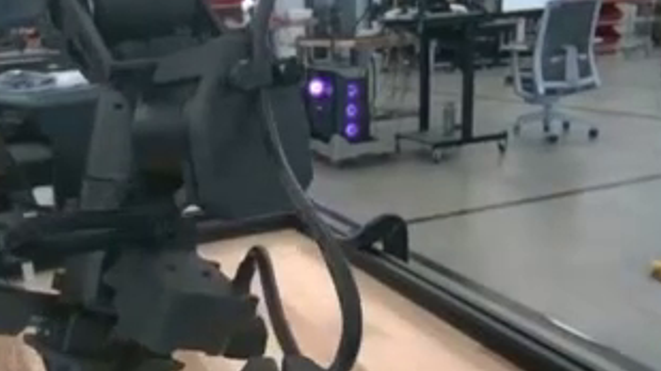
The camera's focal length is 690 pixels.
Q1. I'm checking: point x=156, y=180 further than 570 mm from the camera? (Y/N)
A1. N.

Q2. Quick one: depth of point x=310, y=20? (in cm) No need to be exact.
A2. I'd say 496 cm.

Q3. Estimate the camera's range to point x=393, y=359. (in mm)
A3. 508 mm or so.

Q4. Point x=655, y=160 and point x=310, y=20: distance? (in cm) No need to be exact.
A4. Somewhere around 233 cm.

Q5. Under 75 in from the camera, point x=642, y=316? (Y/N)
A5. N.

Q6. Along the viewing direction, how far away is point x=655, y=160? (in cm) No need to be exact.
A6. Depth: 455 cm.

